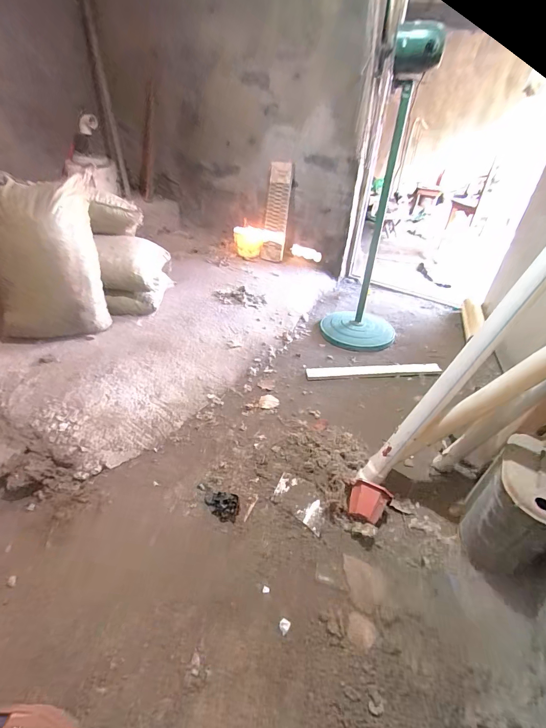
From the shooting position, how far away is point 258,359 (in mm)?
1552

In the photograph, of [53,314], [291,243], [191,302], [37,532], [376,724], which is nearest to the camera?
[376,724]

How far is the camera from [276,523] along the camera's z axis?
940 mm

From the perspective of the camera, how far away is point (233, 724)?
0.642m

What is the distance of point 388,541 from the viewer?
0.908m

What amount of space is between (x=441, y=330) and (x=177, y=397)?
1414mm

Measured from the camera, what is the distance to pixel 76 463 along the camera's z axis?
1060mm

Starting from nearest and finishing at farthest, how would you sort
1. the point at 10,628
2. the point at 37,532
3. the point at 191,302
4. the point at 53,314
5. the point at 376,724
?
the point at 376,724 → the point at 10,628 → the point at 37,532 → the point at 53,314 → the point at 191,302

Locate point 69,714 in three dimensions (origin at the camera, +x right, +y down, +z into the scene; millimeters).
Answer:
(-386, 665, 630)

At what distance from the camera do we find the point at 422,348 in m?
1.680

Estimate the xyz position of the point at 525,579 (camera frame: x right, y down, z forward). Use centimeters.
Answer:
(62.2, 53.0, 81.7)

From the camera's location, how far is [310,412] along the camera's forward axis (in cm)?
130.4

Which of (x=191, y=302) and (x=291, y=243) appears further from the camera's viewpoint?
(x=291, y=243)

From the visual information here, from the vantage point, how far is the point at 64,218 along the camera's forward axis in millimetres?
1339

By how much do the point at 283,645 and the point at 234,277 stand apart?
177.6 centimetres

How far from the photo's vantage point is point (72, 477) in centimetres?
104.9

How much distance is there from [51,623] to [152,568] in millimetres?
226

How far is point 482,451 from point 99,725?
3.970 ft

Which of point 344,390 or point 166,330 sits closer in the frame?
point 344,390

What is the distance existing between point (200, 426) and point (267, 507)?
41.6 centimetres

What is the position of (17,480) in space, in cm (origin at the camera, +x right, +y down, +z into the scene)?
(-78.2, 35.7, 101.5)

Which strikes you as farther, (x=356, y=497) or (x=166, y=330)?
(x=166, y=330)

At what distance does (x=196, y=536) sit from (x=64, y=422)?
0.590 metres
